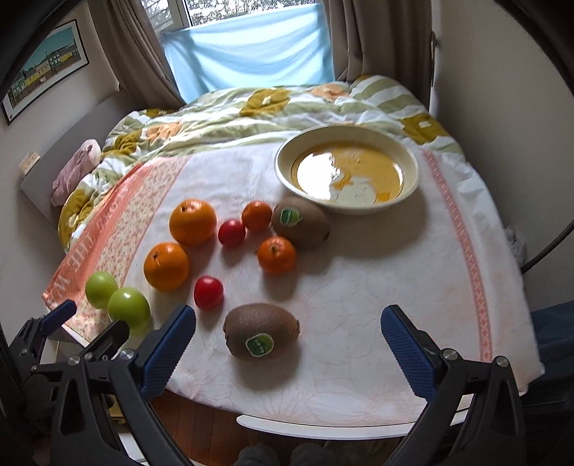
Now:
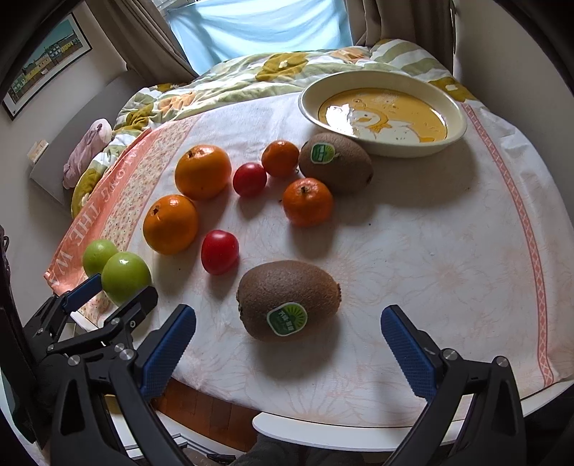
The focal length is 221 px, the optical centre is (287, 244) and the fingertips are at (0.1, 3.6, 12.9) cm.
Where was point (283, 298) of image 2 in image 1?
[257, 330]
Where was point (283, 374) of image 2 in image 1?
[258, 386]
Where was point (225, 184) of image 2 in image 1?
[212, 234]
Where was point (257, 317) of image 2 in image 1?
[238, 343]
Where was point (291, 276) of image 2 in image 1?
[262, 314]
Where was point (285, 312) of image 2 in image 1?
[258, 340]
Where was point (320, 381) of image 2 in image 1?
[286, 391]
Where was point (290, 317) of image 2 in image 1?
[262, 343]
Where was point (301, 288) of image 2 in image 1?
[270, 323]
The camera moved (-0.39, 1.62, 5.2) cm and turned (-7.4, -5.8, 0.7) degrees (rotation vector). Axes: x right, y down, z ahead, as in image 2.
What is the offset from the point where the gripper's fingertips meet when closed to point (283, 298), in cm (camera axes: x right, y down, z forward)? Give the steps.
Same point in image 1: (257, 330)
Lens distortion: small
Corrected for the turn = (257, 330) rotated by (7.4, 5.8, -0.7) degrees = (281, 298)
Disparity in x = 281 - 283 = -2 px, too small to triangulate
Estimated depth ≈ 11.4 cm
Right of the camera = (x - centre x) * depth / focal length = (283 - 287) * 11.4 / 221 = -0.2 cm
Down from the camera = (y - centre y) * depth / focal length = (298 - 244) * 11.4 / 221 = 2.8 cm
Offset = (right, down, depth) - fingertips = (-0.2, 2.8, 11.4) - (0.1, 3.6, 12.9) = (-0.3, -0.8, -1.5) cm
If I closed now, would that point be between the fingertips? maybe
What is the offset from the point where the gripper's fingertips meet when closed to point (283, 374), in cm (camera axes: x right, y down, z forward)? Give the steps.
Same point in image 1: (258, 386)
Lens distortion: too large to triangulate
Estimated depth ≈ 12.8 cm
Right of the camera ≈ -0.2 cm
Down from the camera ≈ 8.6 cm
Offset = (right, down, depth) - fingertips = (-0.2, 8.6, 12.8) - (0.1, 3.6, 12.9) = (-0.3, 5.0, -0.1) cm
If I closed now, would that point be between the fingertips? no
